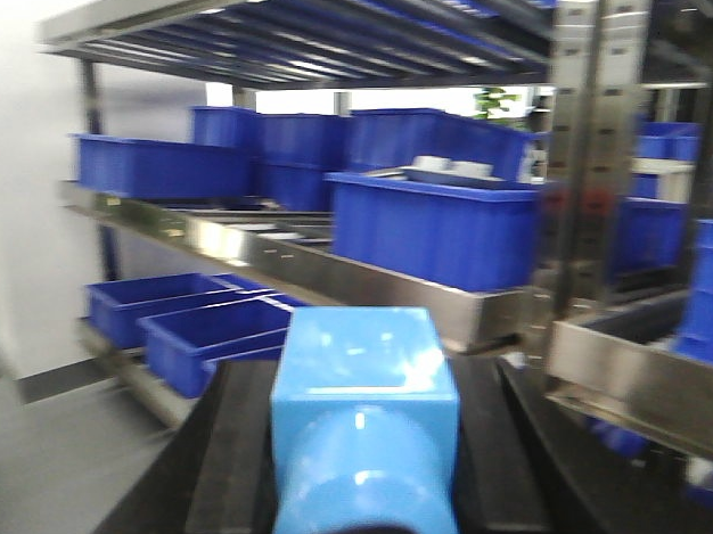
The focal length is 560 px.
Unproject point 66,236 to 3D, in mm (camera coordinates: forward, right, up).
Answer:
(2195, -1118, 120)

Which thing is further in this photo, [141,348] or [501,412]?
[141,348]

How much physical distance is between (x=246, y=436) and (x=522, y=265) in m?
0.891

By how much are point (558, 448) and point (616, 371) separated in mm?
688

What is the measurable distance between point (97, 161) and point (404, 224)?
1198mm

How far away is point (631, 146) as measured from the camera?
737mm

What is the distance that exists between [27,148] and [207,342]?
96.1 cm

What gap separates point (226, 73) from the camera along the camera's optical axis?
2140mm

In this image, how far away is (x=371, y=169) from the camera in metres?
1.584

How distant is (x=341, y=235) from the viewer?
1.048m

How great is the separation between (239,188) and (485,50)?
3.025 feet

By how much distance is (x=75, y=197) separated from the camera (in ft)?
6.079

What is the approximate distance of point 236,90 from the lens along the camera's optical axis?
8.008ft

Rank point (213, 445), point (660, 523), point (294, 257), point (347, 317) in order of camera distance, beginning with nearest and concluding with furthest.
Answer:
1. point (660, 523)
2. point (213, 445)
3. point (347, 317)
4. point (294, 257)

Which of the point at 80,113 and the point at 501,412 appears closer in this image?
the point at 501,412

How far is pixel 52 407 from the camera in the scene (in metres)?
2.106

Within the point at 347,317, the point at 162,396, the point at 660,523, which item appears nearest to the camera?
the point at 660,523

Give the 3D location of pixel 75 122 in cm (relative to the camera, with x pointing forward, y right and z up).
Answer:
(211.0, -104.8, 54.2)

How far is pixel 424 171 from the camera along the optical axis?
2.999 feet

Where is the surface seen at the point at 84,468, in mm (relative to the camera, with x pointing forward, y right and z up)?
(1723, -810, -601)

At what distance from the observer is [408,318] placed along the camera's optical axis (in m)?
0.117

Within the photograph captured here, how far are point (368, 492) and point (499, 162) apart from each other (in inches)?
64.38
